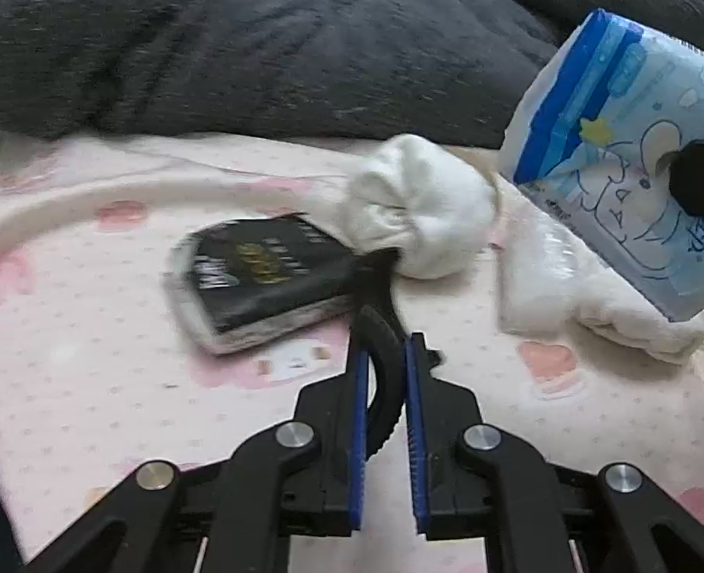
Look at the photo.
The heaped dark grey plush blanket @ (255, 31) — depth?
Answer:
approximately 0.253 m
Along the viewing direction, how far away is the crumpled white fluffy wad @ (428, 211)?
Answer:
approximately 0.196 m
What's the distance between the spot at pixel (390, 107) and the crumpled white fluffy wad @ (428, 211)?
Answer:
approximately 0.114 m
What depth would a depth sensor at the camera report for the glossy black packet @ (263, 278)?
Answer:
approximately 0.178 m
